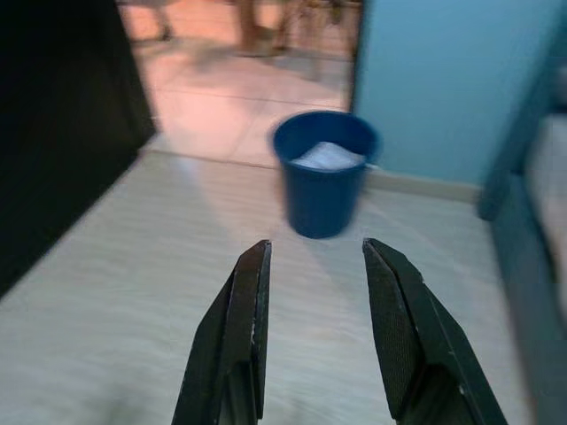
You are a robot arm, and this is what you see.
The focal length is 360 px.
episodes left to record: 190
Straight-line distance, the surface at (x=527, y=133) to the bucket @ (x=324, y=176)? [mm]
~511 millimetres
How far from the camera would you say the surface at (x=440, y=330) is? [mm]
~71 millimetres
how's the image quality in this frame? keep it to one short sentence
The image is soft and blurry, especially in the background and toward the edges.
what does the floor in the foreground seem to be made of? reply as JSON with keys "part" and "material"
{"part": "foreground floor", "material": "pale wood or wood-look laminate"}
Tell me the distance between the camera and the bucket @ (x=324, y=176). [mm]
~848 millimetres
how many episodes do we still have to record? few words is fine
190 episodes left
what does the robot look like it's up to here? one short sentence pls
The open gripper is pointed toward a blue bin on the floor, perhaps approaching it, though the exact task isn't clear.
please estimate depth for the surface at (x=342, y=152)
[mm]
~1066 millimetres
